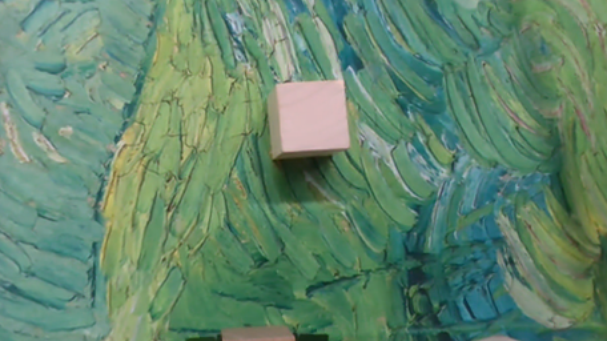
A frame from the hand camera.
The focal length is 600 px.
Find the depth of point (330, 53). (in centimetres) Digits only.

29.1

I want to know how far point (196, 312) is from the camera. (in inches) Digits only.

10.6

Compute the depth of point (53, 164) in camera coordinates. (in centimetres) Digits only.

26.1

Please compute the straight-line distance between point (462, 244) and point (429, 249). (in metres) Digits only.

0.017

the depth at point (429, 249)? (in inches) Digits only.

11.5

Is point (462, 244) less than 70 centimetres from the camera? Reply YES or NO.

YES

